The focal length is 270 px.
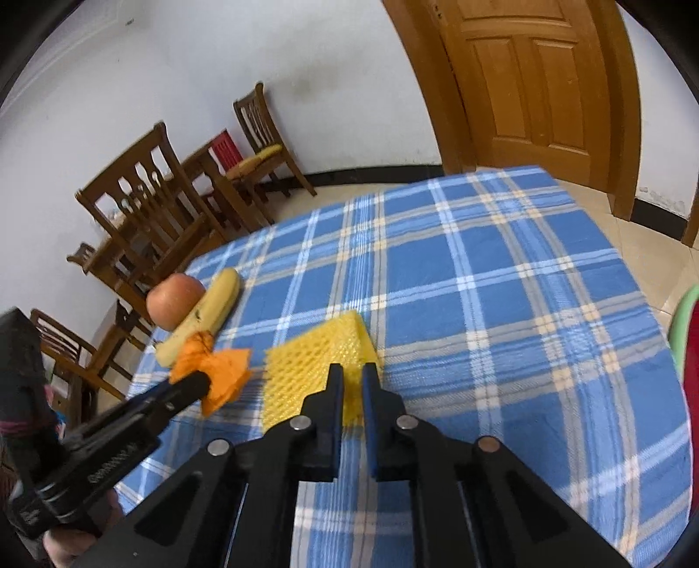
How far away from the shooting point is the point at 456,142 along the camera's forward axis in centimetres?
104.0

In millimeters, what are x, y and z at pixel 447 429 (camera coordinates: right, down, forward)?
(51, 66, 124)

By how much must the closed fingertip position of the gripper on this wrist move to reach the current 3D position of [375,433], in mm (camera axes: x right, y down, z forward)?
(7, 3, -54)

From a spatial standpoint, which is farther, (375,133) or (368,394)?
(375,133)

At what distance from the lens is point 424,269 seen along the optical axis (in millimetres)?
201

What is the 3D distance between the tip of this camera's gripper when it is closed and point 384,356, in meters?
0.04

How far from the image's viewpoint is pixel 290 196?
6.392 ft

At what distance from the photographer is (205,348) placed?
172 millimetres

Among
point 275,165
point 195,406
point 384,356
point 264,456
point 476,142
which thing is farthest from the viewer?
point 275,165

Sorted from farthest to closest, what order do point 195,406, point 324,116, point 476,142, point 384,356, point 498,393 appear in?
point 324,116, point 476,142, point 195,406, point 384,356, point 498,393

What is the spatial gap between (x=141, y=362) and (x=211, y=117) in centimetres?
225.5

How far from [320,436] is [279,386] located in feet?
0.28

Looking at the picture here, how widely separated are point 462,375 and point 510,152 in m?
1.44

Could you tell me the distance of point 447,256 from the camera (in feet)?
0.66

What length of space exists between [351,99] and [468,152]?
0.67 meters

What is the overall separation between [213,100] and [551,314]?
2.38 meters

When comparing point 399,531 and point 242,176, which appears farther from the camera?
point 242,176

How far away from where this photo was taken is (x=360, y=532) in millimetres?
102

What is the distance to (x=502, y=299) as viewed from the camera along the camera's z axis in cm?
15.8

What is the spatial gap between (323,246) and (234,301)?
0.368 feet

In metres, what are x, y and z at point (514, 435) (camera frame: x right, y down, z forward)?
(0.084, 0.067, 0.106)

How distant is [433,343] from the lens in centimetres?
16.0

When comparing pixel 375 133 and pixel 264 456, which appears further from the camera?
pixel 375 133

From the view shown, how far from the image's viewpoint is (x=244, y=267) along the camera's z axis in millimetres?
318

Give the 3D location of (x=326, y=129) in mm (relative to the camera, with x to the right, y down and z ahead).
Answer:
(-141, -1043, 1349)

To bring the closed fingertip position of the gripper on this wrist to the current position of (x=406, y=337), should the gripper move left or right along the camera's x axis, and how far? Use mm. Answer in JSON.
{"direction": "right", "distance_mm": 36}

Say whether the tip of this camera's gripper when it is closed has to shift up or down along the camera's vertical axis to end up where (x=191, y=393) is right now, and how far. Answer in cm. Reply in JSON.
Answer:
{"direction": "down", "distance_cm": 2.1}
